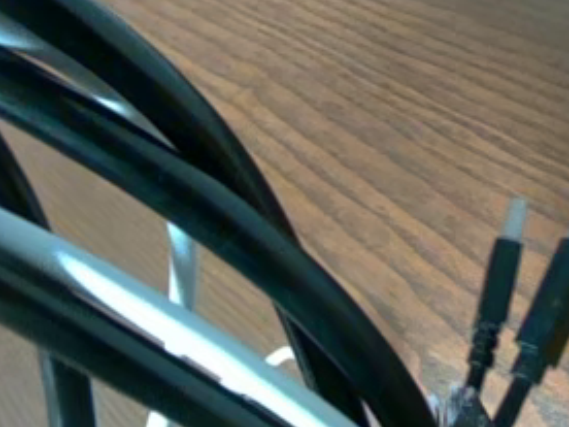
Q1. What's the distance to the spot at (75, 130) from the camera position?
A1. roughly 7.0 cm

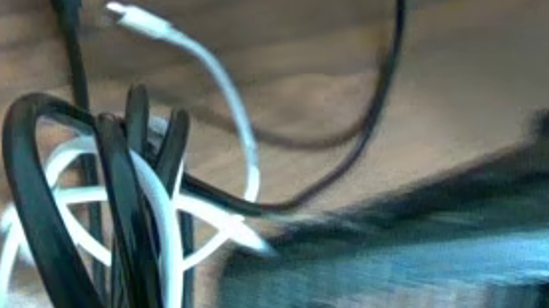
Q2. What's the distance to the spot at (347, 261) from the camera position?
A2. roughly 12.8 cm

